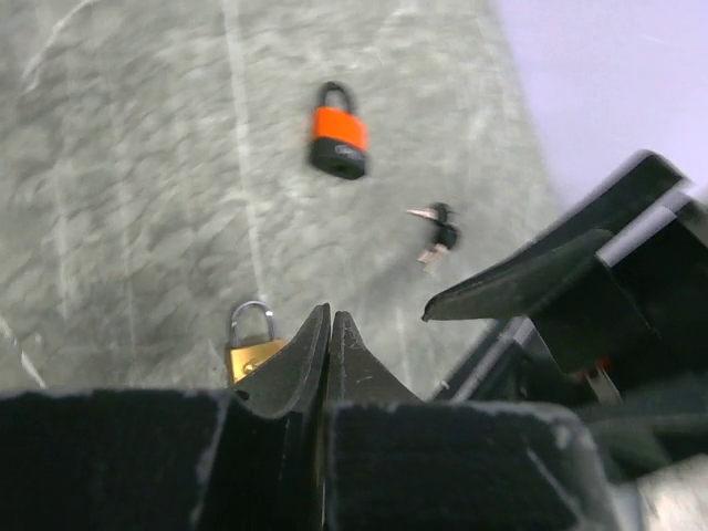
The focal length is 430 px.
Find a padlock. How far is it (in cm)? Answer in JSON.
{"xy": [337, 149], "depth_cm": 30.3}
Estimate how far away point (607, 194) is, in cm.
19.4
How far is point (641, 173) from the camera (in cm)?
18.8
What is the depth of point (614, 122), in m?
0.56
